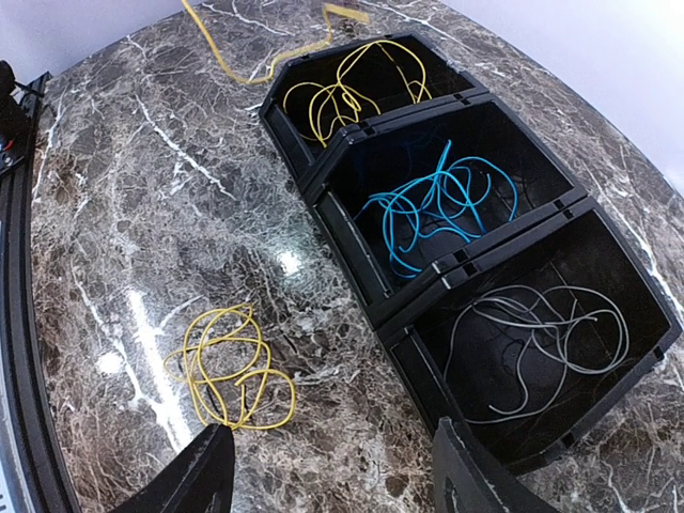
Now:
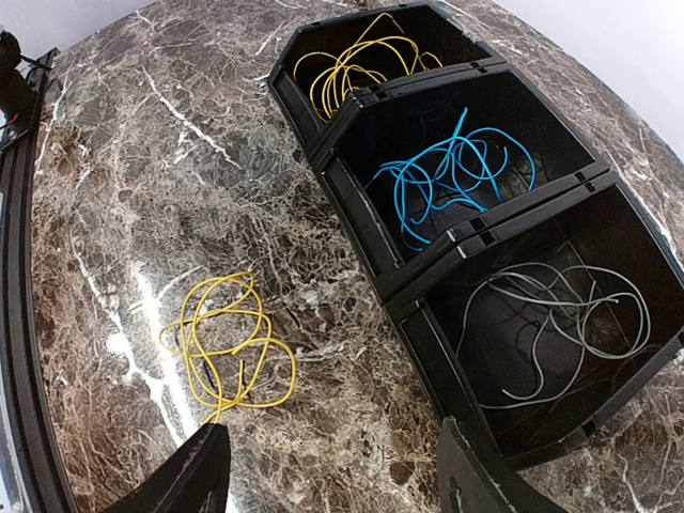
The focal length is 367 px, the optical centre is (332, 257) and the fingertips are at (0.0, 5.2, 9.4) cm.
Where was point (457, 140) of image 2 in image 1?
[442, 174]
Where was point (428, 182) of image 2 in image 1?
[414, 212]
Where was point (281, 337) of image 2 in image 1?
[280, 362]
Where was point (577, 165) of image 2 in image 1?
[557, 191]
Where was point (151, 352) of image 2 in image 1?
[156, 378]
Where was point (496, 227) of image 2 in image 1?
[478, 258]
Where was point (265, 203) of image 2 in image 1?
[260, 234]
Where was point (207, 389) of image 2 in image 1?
[211, 413]
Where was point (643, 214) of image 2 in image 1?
[621, 235]
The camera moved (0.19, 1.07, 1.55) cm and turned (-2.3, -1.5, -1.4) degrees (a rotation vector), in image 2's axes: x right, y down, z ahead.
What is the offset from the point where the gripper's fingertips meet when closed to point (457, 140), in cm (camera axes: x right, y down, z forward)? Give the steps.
In image 1: (442, 174)
Lens distortion: too large to triangulate
Depth by eye ~ 27.8 cm
Right of the camera ~ 10.3 cm
Down from the camera ~ -9.6 cm
From the fingertips = (right, down, depth) - fingertips = (10.3, -9.6, 27.8) - (0.0, 5.2, 9.4) = (10.3, -14.8, 18.4) cm
Is that point where the fingertips would close? no
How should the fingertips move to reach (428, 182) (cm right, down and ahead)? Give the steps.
In image 1: (414, 212)
Lens distortion: too large to triangulate
Depth by eye ~ 26.3 cm
Right of the camera ~ 7.1 cm
Down from the camera ~ -5.6 cm
From the fingertips = (right, down, depth) - fingertips = (7.1, -5.6, 26.3) - (0.0, 5.2, 9.4) = (7.1, -10.8, 16.9) cm
Is that point where the fingertips would close? no
